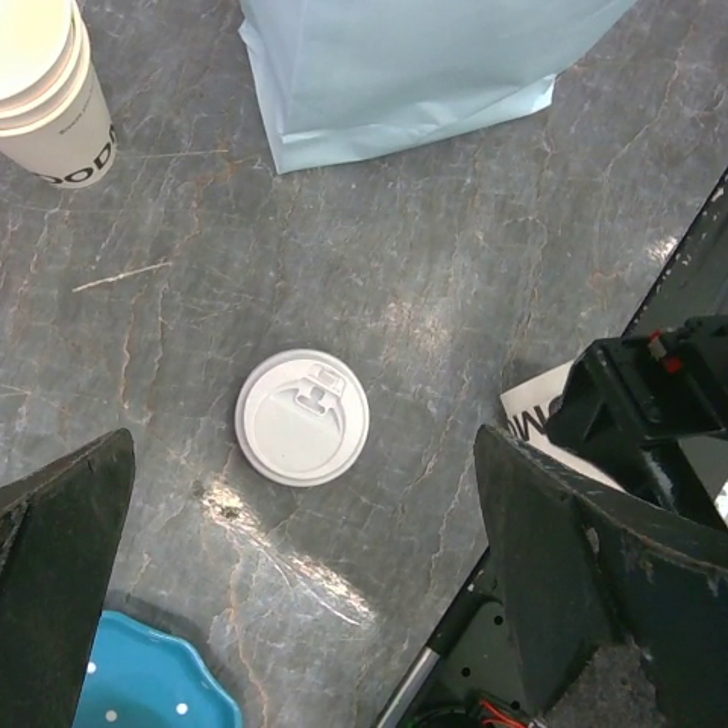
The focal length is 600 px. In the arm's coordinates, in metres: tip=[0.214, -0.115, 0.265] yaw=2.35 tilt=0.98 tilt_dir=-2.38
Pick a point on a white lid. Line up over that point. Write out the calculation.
White lid: at (302, 405)
Where the gripper would land: (299, 430)
Gap right in the image ≈ 0.002 m
Gap up in the image ≈ 0.016 m
Image right, in the arm's axes = (cos(yaw), sin(yaw)) = (cos(2.35), sin(2.35)) = (-0.703, 0.711)
Image up, in the arm's axes = (-sin(yaw), cos(yaw)) = (-0.711, -0.703)
Move = gap right × image right + gap up × image up = 0.002 × (-0.703, 0.711) + 0.016 × (-0.711, -0.703) = (-0.013, -0.010) m
New position = tip + move = (0.214, -0.115) + (-0.013, -0.010) = (0.201, -0.125) m
Distance to move = √((-0.013)² + (-0.010)²) = 0.016 m
Already lined up (within 0.02 m)? 0.016 < 0.02, so yes
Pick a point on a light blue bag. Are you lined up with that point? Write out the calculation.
Light blue bag: at (363, 79)
Where the gripper would land: (299, 430)
Gap right in the image ≈ 0.033 m
Gap up in the image ≈ 0.177 m
Image right, in the arm's axes = (cos(yaw), sin(yaw)) = (cos(2.35), sin(2.35)) = (-0.703, 0.711)
Image up, in the arm's axes = (-sin(yaw), cos(yaw)) = (-0.711, -0.703)
Move = gap right × image right + gap up × image up = 0.033 × (-0.703, 0.711) + 0.177 × (-0.711, -0.703) = (-0.149, -0.101) m
New position = tip + move = (0.214, -0.115) + (-0.149, -0.101) = (0.065, -0.216) m
Distance to move = √((-0.149)² + (-0.101)²) = 0.180 m
Lined up (within 0.02 m)? 0.180 ≥ 0.02, so no
